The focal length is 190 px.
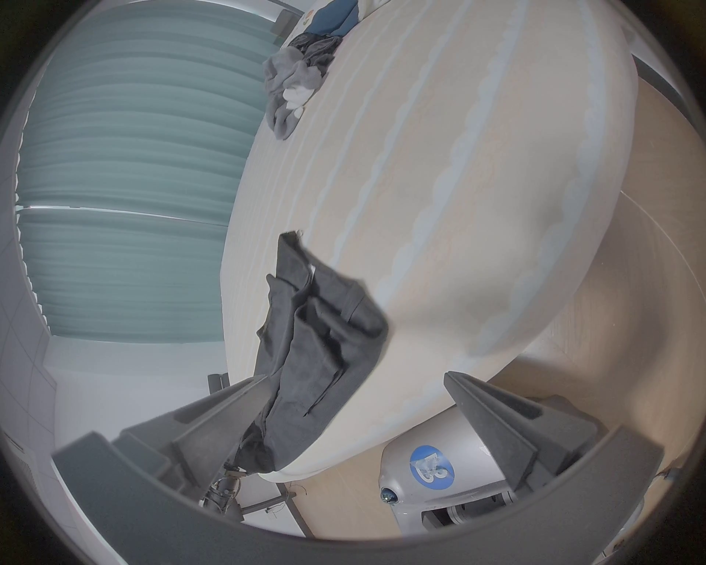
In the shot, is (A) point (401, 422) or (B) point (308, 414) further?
(B) point (308, 414)

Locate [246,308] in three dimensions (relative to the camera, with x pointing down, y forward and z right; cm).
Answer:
(7.1, 49.7, -30.2)

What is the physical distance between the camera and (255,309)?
42.0cm

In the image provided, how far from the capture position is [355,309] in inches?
6.01

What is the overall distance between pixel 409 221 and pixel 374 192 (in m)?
0.050

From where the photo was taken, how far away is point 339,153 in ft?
0.666

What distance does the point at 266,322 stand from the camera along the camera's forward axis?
1.037ft

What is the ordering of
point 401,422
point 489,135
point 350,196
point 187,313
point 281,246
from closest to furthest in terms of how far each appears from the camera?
1. point 489,135
2. point 401,422
3. point 350,196
4. point 281,246
5. point 187,313

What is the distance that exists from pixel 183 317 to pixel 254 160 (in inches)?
78.86

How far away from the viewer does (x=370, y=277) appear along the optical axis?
15.6cm

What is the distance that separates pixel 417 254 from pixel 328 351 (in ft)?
0.362

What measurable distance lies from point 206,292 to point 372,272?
221.2 centimetres

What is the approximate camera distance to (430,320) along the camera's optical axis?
11.6cm

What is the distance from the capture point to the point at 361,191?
17.2cm

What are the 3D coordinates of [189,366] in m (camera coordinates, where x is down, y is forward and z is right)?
(0.985, 1.728, -1.946)

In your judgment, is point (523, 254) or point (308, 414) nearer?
point (523, 254)

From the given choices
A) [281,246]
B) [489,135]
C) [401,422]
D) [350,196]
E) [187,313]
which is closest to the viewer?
[489,135]

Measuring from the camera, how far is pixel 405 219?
0.134 meters

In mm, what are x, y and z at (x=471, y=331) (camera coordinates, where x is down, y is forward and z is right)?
(28, 99, 69)

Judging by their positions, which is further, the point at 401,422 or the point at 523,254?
the point at 401,422

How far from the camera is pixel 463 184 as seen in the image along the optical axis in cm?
10.1

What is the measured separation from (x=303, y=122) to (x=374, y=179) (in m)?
0.302

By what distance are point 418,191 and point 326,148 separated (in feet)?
0.585
